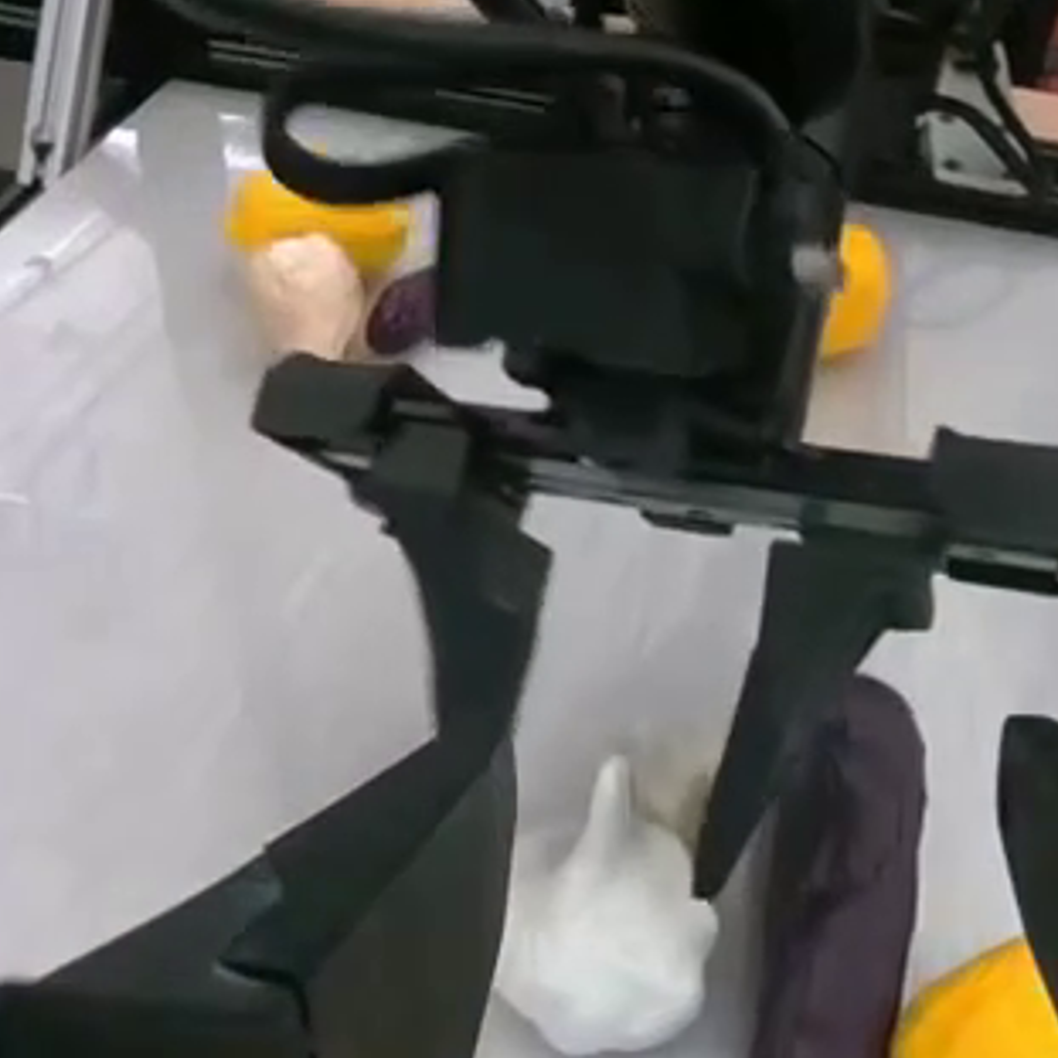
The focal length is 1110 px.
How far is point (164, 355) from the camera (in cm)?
41.1
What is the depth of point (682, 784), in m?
0.284
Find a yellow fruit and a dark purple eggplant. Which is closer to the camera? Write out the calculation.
Yellow fruit: pixel (369, 243), depth ≈ 43.2 cm
Dark purple eggplant: pixel (838, 916), depth ≈ 25.2 cm
Compare the depths: 25.2 < 43.2
Answer: dark purple eggplant
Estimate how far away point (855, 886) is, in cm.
25.7
